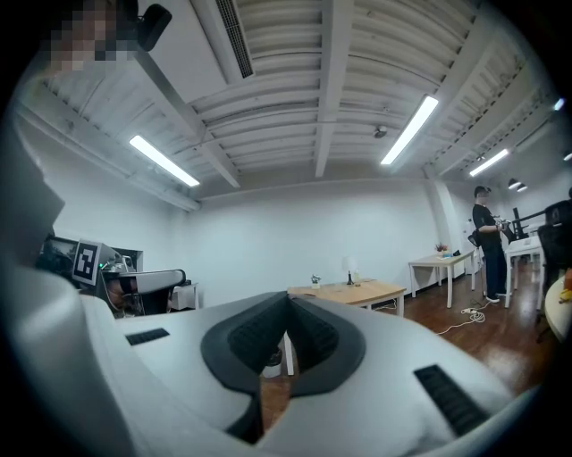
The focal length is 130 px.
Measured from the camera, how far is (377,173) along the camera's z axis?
6.841 ft

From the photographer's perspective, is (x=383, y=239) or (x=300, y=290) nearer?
(x=300, y=290)

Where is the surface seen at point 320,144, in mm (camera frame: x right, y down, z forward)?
(441, -1029, 1550)

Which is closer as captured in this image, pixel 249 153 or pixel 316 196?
pixel 249 153

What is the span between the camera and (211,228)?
2498mm

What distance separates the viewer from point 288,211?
2.347 metres

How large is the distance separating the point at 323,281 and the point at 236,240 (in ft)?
5.518

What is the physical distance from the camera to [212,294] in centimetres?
222.4

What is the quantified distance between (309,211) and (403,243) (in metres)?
1.819

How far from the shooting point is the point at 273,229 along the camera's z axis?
2328mm

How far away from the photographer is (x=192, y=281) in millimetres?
2300

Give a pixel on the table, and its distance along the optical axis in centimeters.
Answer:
[349, 290], 120.2 centimeters

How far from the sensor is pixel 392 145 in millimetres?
1152

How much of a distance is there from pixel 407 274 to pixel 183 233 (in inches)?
175.46

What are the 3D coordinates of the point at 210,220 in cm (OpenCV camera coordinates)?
(-152.6, -9.4, 253.7)

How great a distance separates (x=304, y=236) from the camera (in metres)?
2.231

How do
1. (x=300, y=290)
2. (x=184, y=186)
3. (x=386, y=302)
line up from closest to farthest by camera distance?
1. (x=300, y=290)
2. (x=386, y=302)
3. (x=184, y=186)

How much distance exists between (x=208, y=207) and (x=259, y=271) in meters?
1.694
